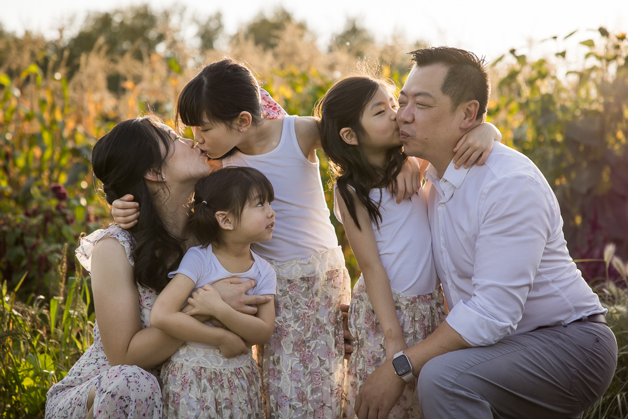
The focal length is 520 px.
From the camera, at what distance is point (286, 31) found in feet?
25.0

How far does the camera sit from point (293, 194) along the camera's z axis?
2689mm

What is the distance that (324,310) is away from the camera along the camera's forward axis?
262 cm

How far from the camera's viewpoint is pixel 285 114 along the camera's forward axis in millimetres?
2869

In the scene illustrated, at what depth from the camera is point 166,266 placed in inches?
92.5

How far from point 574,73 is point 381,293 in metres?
3.04

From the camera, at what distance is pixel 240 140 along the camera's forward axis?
2.63m

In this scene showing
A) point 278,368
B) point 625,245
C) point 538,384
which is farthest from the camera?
point 625,245

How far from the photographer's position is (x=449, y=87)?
2389 millimetres

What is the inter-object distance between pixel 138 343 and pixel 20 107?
4.56m

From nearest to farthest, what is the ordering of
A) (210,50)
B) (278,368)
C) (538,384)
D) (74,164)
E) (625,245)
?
(538,384) → (278,368) → (625,245) → (74,164) → (210,50)

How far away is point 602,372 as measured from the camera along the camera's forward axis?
2.26m

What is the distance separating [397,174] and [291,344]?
0.97 metres

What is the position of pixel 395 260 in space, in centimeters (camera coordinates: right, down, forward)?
(39, 24, 249)

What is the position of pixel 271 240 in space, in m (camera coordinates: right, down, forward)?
(-0.22, 0.16, 2.68)

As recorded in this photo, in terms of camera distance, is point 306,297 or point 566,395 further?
point 306,297

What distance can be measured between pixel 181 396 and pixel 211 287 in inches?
18.2

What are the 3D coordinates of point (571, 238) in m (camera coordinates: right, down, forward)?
(2.02, 0.23, 4.12)

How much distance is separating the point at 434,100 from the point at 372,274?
33.1 inches

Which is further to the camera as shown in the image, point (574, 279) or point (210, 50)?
point (210, 50)

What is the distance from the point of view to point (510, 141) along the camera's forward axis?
502cm

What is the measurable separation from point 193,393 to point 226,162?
1.16 m

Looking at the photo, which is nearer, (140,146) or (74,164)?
(140,146)
